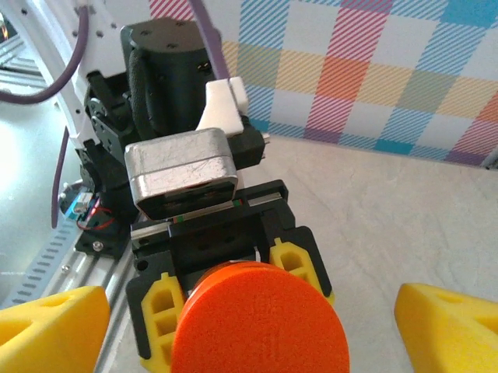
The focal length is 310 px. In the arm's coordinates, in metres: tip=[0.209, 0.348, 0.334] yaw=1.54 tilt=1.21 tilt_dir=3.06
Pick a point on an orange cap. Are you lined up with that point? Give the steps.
Orange cap: at (253, 318)
Where the gripper would land, going straight down: (250, 302)
Offset right in the picture ≈ -0.002 m
Offset up in the picture ≈ -0.009 m
Picture right, in the arm's axes = (cos(yaw), sin(yaw)) = (cos(1.54), sin(1.54)) = (0.031, 1.000)
Picture up, in the arm's axes = (-sin(yaw), cos(yaw)) = (-1.000, 0.031)
Move = offset right × picture right + offset up × picture up = -0.002 × (0.031, 1.000) + (-0.009) × (-1.000, 0.031) = (0.009, -0.002) m
Goal = tip + move = (0.209, 0.348) + (0.009, -0.002) = (0.218, 0.346) m
Length of the move = √(0.009² + (-0.002)²) = 0.009 m
Lined up (within 0.02 m)? 0.009 < 0.02, so yes
